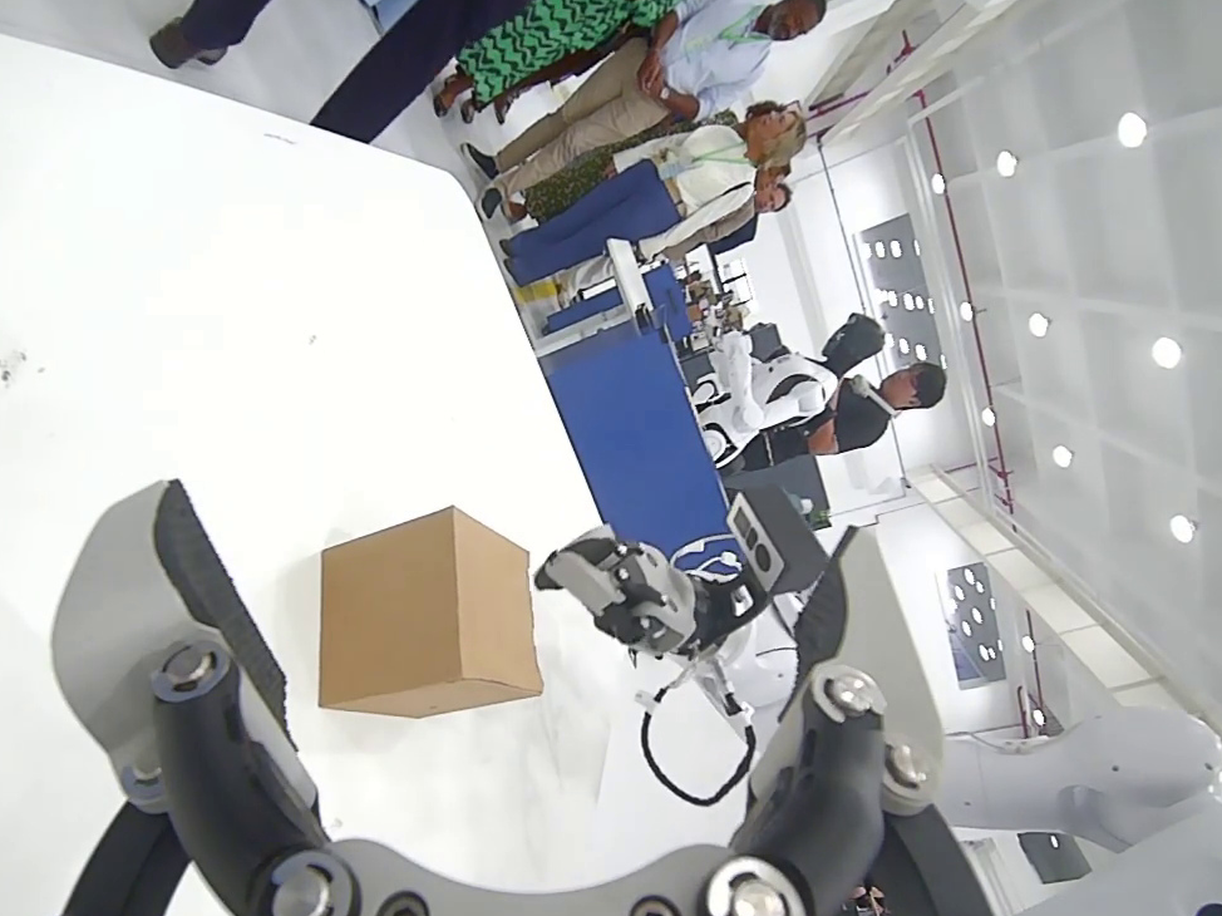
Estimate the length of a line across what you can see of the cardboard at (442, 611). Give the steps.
Actual span ≈ 10.7 cm
Edge pixels: (321, 624), (530, 602)
Span in the image = √((530 − 321)² + (624 − 602)²) = 210 px
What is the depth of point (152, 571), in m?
0.082
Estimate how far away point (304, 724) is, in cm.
26.9
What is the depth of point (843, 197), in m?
6.305
